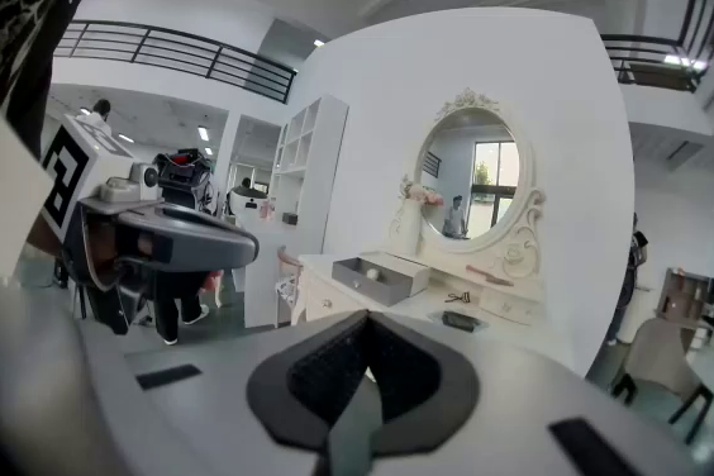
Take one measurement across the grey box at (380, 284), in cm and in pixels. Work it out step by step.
Real size ≈ 24.6 cm
Edges: (333, 266), (408, 295)
Size in the image = √((408 - 333)² + (295 - 266)²) = 80 px
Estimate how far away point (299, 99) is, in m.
2.607
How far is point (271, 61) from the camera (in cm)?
261.8
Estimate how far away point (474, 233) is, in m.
0.710
